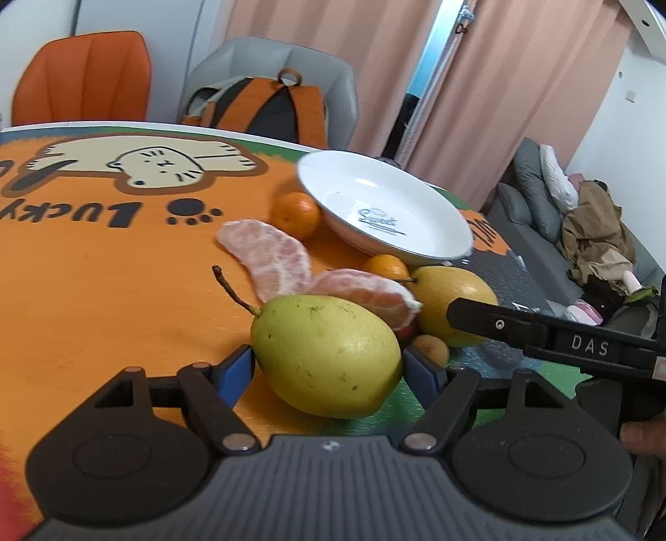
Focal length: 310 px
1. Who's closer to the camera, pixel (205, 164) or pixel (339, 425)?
Pixel (339, 425).
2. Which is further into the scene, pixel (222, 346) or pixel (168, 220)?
Pixel (168, 220).
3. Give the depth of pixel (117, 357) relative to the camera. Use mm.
144 millimetres.
